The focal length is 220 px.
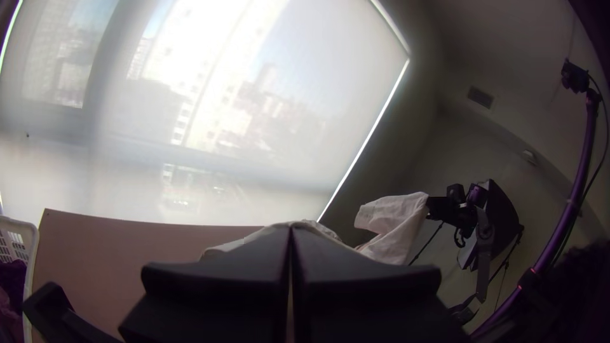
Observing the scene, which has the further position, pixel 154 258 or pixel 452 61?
pixel 452 61

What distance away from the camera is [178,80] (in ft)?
1.965

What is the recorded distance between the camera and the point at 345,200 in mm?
1420

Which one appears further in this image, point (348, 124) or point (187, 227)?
point (348, 124)

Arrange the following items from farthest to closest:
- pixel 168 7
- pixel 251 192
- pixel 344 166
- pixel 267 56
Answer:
1. pixel 344 166
2. pixel 251 192
3. pixel 267 56
4. pixel 168 7

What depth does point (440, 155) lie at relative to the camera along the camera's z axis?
4.730 ft

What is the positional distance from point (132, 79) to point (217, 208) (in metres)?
0.653

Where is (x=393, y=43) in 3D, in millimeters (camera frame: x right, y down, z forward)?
(562, -721, 938)

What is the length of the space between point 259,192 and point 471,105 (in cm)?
173.0

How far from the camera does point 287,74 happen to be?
786 millimetres

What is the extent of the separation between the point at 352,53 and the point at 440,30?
923 mm

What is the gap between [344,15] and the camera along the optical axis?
73.7cm

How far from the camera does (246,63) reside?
0.685 meters

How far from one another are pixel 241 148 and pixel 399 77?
0.993 meters

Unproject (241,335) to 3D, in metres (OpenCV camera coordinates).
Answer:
(-0.009, 0.030, 0.032)

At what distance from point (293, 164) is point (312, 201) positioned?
1.103 ft

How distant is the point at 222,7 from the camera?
527 mm

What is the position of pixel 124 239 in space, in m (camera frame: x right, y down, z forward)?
(-0.510, 0.196, 0.518)

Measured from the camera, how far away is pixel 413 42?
98.4 centimetres

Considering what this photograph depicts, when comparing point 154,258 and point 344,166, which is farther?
point 344,166

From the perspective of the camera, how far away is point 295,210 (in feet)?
4.115

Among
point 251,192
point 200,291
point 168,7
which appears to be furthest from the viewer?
point 251,192

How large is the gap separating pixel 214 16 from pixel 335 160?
3.061 ft
